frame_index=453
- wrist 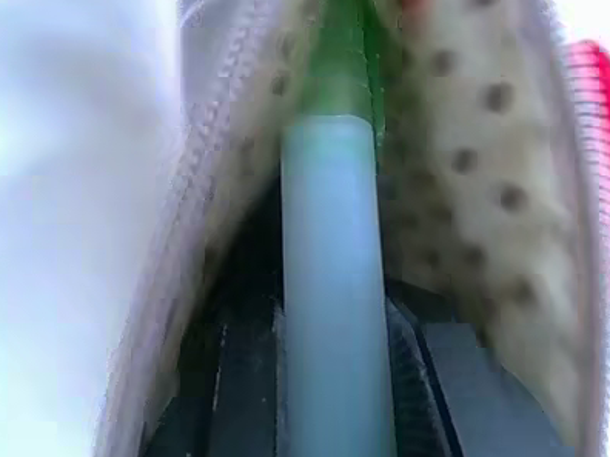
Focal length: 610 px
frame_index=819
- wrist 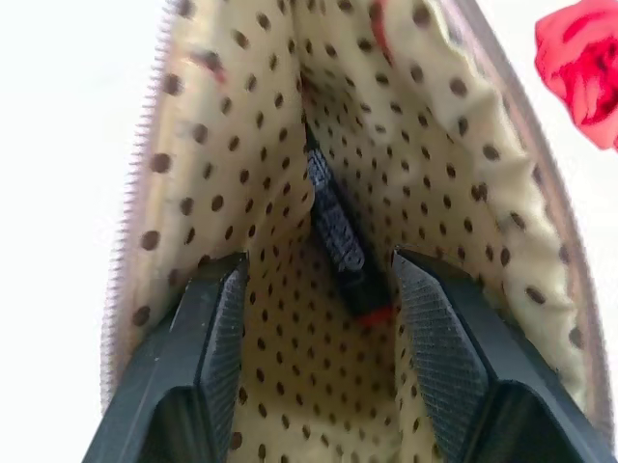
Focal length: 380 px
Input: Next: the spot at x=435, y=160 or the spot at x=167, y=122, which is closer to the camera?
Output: That's the spot at x=167, y=122.
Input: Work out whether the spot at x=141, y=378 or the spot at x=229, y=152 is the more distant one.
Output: I think the spot at x=229, y=152.
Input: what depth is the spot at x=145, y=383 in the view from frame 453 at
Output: The depth is 6.2cm.
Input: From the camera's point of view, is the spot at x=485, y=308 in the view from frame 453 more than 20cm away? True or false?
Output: False.
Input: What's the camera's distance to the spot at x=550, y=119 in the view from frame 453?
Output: Roughly 6.8cm from the viewpoint.
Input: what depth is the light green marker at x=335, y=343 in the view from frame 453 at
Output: Roughly 6.7cm.
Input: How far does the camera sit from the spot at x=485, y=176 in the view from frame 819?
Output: I'd say 7.0cm.
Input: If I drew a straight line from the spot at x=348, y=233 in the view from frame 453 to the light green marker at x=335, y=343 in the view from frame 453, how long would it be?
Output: It's about 1.3cm.
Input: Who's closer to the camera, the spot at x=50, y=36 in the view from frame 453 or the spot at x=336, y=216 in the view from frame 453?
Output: That would be the spot at x=336, y=216 in the view from frame 453.
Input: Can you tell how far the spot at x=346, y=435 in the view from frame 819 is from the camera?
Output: Close to 13.1cm.
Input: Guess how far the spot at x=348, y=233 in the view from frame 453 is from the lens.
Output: That's 7.2cm.
